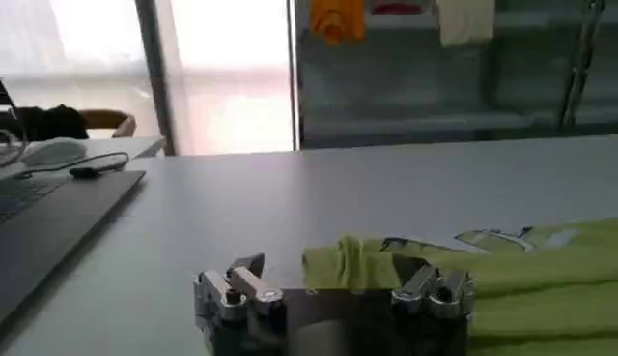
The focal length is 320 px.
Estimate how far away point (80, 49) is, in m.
1.575
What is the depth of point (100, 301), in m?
0.245
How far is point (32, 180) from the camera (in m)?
0.472
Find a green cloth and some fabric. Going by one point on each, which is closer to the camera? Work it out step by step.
Green cloth: pixel (546, 310), depth ≈ 21.5 cm
Fabric: pixel (338, 16), depth ≈ 103.3 cm
Compare the depths: 21.5 < 103.3
Closer: green cloth
